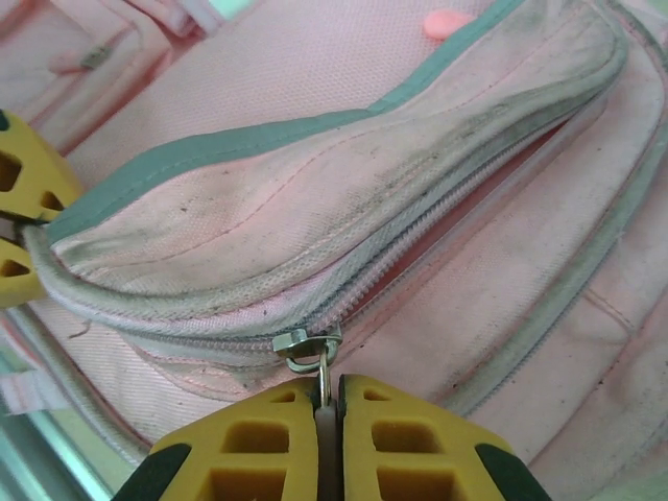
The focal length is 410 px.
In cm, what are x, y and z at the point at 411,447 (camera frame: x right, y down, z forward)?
(1.4, 3.5, 7.3)

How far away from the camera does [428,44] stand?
16.5cm

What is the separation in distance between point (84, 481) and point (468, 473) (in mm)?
254

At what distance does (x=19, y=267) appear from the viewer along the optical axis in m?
0.11

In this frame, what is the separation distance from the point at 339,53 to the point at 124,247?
0.12 meters

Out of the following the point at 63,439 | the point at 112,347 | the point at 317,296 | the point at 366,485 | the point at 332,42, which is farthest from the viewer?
the point at 63,439

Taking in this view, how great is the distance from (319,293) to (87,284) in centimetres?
5.1

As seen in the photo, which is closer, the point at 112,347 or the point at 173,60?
the point at 112,347

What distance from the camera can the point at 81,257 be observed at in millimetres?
93

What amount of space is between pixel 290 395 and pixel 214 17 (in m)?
0.18

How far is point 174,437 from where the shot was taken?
0.07 metres

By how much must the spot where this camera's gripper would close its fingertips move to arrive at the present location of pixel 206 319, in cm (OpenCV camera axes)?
(-2.4, -2.0, -1.7)

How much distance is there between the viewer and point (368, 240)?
0.270 ft

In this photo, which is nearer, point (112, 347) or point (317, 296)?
point (317, 296)

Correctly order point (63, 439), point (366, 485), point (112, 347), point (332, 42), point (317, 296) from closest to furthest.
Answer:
point (366, 485), point (317, 296), point (112, 347), point (332, 42), point (63, 439)

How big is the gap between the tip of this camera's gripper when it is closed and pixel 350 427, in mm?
26

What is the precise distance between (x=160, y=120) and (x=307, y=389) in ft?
0.44

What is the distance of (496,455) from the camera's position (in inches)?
2.37

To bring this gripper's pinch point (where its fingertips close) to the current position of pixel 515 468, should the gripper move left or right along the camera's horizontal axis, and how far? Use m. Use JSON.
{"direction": "right", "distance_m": 0.025}

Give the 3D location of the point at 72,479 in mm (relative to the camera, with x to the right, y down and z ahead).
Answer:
(-146, 131, 230)

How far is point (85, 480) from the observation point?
9.01 inches

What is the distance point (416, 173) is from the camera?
3.47 inches

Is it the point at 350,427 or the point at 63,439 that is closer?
the point at 350,427

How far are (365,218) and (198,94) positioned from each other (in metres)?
0.12

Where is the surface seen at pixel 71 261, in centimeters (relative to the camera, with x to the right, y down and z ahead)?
(-5.9, 0.3, 9.2)

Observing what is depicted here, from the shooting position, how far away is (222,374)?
0.309 ft

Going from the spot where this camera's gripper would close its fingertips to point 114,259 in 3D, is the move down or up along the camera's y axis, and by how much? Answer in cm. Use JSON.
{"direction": "up", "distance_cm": 3.1}
